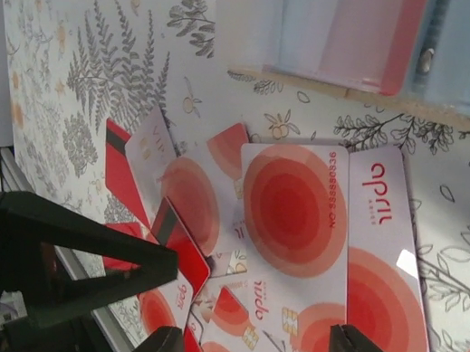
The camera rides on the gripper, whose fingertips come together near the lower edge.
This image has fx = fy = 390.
Question: How far am I from the red credit card at 170,232, measured at the fingertips? [cm] Tell me briefly.
Answer: roughly 14.0 centimeters

Question: How far am I from the white red-dot card at 295,175, measured at the fingertips? [cm] Tell me briefly.
Answer: roughly 7.4 centimeters

